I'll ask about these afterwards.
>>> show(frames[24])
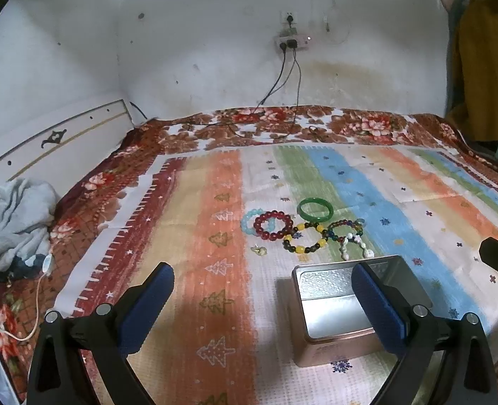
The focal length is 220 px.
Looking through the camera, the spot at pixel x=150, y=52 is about 36.3 inches away.
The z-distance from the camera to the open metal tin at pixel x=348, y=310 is 9.1 inches.
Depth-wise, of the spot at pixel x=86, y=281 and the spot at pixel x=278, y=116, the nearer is the spot at pixel x=86, y=281.
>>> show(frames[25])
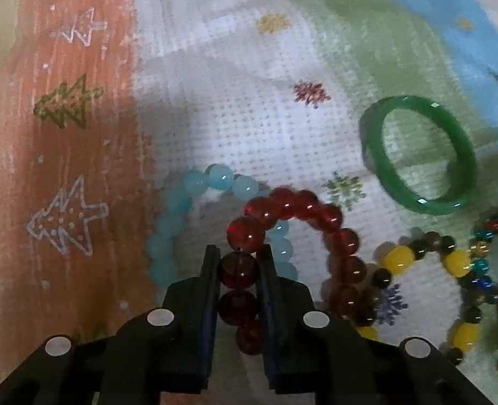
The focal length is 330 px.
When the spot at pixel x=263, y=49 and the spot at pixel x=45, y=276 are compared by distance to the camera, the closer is the spot at pixel x=45, y=276.
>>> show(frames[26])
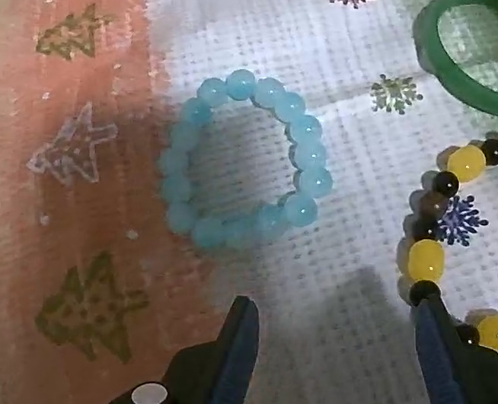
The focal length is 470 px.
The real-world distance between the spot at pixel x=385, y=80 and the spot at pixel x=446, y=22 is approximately 1.9 inches.
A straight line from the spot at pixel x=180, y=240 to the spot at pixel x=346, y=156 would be 2.6 inches long.
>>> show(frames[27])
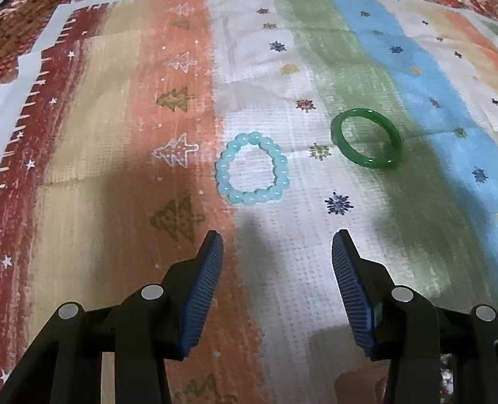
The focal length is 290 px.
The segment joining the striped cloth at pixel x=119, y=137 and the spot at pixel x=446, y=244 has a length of 12.8 inches.
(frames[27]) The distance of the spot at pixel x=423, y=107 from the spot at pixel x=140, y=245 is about 13.7 inches.
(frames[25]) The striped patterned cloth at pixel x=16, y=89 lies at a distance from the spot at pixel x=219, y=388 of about 7.7 inches.
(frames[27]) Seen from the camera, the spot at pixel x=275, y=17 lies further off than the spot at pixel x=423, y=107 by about 3.0 inches.
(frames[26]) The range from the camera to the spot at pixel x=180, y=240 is 6.4 inches.
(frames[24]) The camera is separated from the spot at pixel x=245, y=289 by 10.8 inches.
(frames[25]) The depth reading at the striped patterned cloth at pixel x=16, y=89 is 6.2 inches.
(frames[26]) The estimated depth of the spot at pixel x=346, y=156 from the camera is 6.6 inches.
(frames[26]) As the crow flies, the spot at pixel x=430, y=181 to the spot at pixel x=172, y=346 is 4.2 inches.
